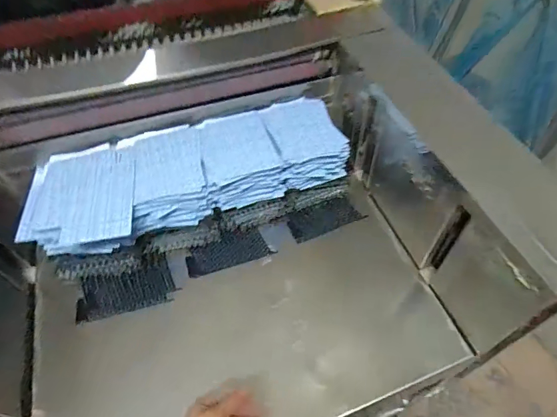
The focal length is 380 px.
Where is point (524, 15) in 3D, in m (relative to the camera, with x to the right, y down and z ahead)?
(1.031, -0.809, 1.526)

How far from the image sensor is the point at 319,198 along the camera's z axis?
82.2 cm

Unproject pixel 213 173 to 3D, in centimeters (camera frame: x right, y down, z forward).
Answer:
(-12.2, -6.6, 71.8)

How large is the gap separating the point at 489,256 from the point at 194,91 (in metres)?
0.660

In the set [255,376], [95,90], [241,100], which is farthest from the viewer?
[241,100]

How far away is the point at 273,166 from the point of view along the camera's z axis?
28.81 inches

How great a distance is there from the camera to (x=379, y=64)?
2.391ft

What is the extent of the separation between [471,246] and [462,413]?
0.954m

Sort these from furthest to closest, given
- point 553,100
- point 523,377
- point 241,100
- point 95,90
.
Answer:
1. point 553,100
2. point 523,377
3. point 241,100
4. point 95,90

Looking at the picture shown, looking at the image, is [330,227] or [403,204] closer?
[330,227]

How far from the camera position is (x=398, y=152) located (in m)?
0.688

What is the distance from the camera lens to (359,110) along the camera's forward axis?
30.91 inches

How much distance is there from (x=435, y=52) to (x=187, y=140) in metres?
1.705

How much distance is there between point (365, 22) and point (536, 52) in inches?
41.94

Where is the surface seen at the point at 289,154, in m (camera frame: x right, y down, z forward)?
(0.022, -0.105, 0.740)

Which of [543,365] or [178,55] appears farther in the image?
[543,365]

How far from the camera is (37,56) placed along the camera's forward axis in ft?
2.747

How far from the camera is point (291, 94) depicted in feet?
2.880

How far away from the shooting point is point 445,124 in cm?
68.0

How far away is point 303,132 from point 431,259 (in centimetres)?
35.2

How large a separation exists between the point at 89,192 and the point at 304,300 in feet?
1.463

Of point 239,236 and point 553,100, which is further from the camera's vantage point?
point 553,100

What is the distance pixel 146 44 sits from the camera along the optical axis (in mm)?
884
